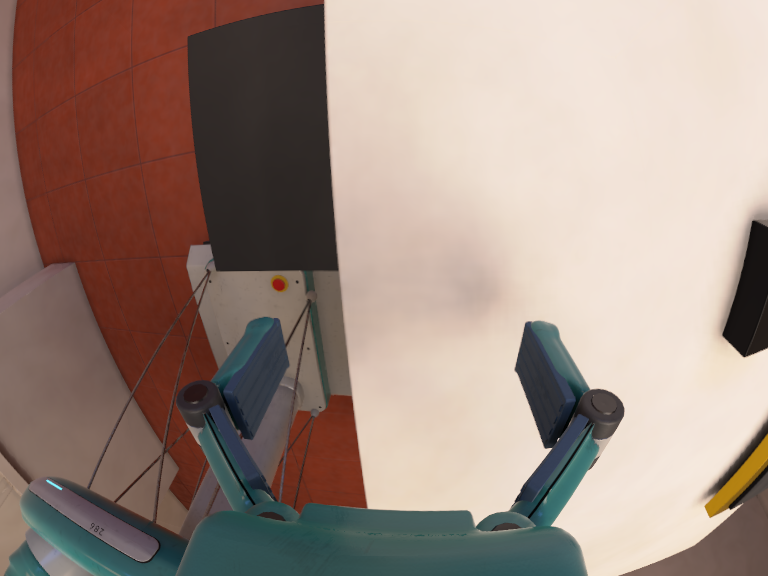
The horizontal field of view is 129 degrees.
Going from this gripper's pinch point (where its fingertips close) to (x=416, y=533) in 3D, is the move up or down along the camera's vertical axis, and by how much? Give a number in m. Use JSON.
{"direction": "down", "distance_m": 0.019}

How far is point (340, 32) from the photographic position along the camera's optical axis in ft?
0.372

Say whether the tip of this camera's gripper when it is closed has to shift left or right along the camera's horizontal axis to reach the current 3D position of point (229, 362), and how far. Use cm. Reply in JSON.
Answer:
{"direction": "left", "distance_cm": 5.9}

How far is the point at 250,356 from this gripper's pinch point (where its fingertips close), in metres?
0.058

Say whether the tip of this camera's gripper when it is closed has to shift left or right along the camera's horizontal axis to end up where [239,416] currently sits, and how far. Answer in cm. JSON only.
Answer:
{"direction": "left", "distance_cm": 5.4}

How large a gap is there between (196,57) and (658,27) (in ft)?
1.713

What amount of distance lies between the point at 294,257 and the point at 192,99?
0.289 meters

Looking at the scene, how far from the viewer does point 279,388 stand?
0.930 metres

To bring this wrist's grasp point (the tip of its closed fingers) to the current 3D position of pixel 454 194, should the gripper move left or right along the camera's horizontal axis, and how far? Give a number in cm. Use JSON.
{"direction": "right", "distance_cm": 2.4}

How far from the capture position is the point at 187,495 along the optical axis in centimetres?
201.2

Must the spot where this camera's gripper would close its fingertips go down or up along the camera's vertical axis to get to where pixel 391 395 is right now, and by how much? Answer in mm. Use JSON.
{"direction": "down", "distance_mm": 42}

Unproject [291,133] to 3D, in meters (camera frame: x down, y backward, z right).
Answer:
(-0.205, -0.410, -0.122)

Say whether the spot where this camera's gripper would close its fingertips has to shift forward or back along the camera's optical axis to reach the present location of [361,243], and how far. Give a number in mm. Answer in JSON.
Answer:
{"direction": "forward", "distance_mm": 22}

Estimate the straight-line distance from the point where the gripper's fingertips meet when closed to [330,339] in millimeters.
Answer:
861

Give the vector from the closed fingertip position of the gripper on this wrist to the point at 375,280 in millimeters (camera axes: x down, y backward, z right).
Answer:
(-26, -30, -11)

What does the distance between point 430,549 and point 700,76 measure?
224 millimetres

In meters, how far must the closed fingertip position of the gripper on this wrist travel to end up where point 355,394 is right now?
0.082

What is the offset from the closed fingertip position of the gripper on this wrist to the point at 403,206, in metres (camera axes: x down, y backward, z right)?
(-0.059, -0.013, 0.002)

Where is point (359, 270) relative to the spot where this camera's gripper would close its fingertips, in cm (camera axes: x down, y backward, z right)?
(-3.1, -2.9, -1.9)

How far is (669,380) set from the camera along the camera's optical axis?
0.183 m
